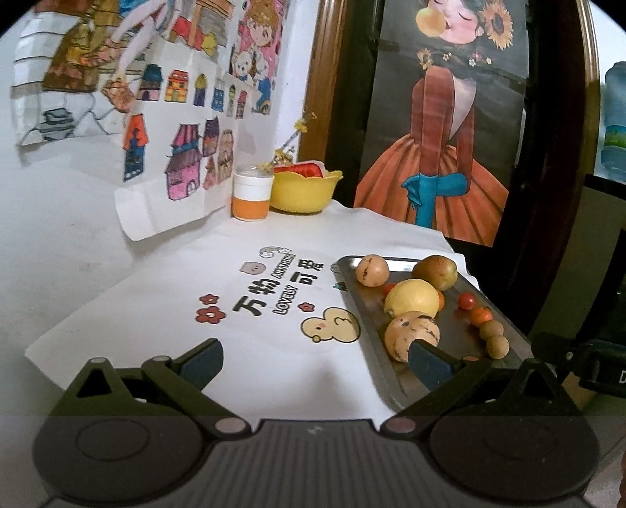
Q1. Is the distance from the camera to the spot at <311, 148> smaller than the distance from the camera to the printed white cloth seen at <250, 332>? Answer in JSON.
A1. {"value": false}

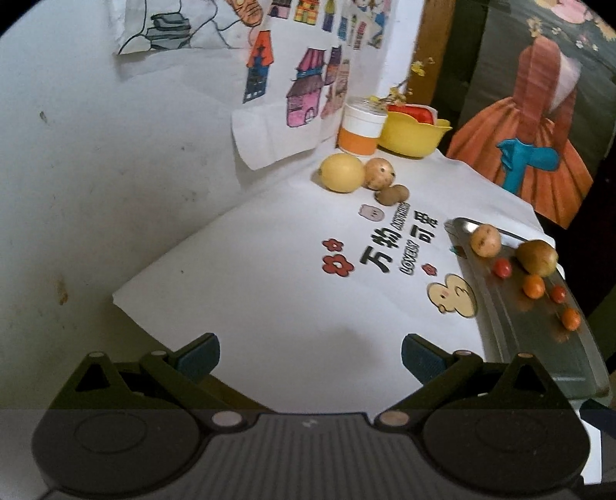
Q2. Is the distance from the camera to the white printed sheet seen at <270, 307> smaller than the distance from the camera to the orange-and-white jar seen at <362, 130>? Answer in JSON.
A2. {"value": true}

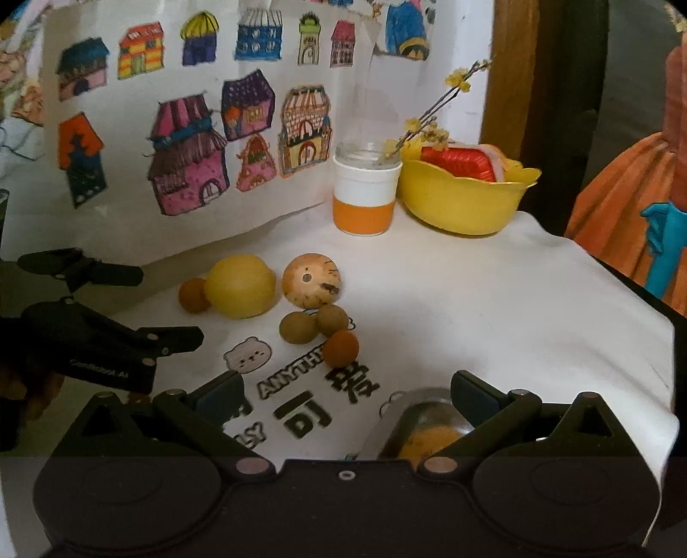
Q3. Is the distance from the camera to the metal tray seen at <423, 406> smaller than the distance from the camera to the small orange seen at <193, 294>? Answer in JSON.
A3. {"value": true}

